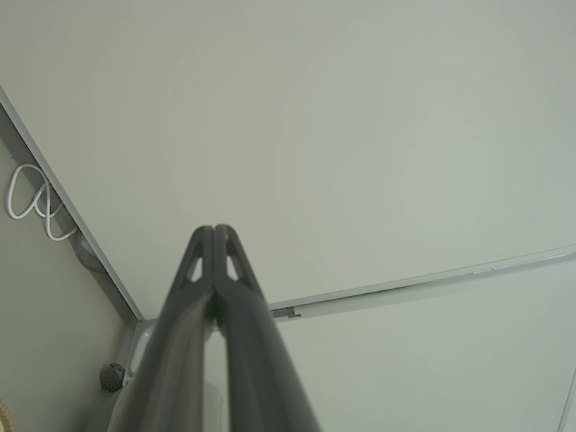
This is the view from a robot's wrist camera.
[request] From the camera, how far is the spot at column 543, row 65?
(A) 177 centimeters
(B) 67 centimeters
(C) 41 centimeters
(D) 109 centimeters
[reply] B
[request] The spot at column 19, row 321 and the spot at column 418, row 395: which one is nearer to the camera?
(A) the spot at column 19, row 321
(B) the spot at column 418, row 395
[reply] A
[request] What depth does the camera see the spot at column 98, row 324 at?
(A) 82 centimeters
(B) 162 centimeters
[reply] A
